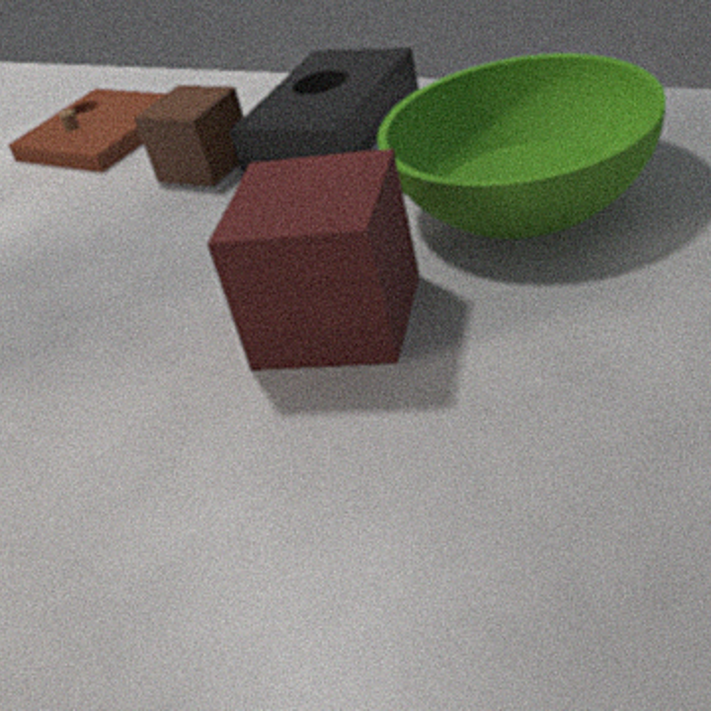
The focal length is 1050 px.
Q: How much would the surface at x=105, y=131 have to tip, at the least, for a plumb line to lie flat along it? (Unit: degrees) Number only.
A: 90
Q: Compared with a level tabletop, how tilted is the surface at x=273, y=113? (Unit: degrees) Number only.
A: 0
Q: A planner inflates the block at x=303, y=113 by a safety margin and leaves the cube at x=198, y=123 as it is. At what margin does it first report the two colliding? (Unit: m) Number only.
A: 0.005
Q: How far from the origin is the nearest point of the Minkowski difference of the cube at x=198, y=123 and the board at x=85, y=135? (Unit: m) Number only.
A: 0.035
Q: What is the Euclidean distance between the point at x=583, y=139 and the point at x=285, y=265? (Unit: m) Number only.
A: 0.158
